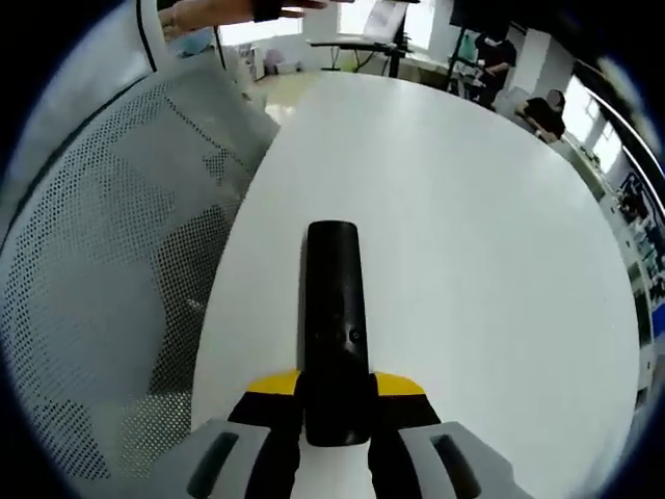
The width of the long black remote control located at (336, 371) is 3.4 centimeters.
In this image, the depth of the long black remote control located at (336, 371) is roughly 10.5 centimeters.
